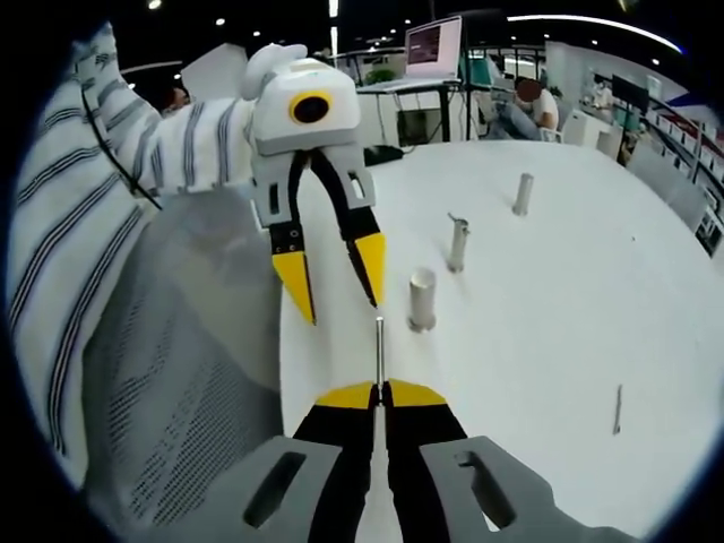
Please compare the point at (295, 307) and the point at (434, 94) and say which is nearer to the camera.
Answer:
The point at (295, 307)
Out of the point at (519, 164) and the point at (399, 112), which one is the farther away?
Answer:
The point at (399, 112)
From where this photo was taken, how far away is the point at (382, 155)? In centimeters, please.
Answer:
About 48.6 centimeters
